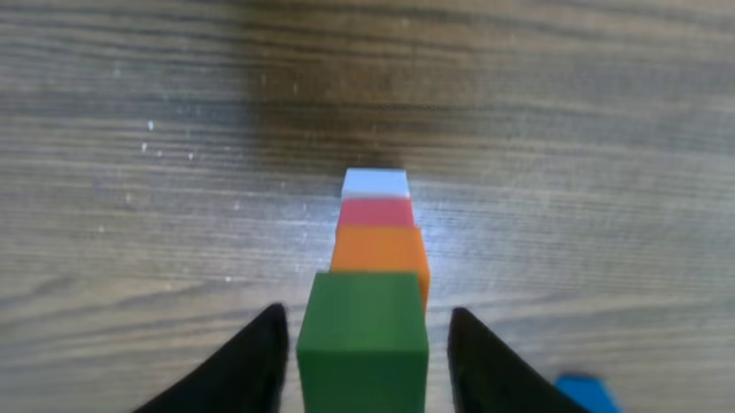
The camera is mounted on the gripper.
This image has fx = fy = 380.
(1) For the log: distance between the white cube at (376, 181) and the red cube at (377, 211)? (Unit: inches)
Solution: Looks like 1.0 inches.
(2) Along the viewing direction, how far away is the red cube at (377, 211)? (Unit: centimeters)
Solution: It's about 13.1 centimeters away.
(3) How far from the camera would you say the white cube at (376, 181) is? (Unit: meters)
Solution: 0.153 meters.
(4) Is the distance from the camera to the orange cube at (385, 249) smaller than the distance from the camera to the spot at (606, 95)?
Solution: Yes.
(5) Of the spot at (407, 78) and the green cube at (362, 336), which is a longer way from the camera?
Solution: Farther: the spot at (407, 78)
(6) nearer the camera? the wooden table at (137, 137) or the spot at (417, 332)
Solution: The spot at (417, 332).
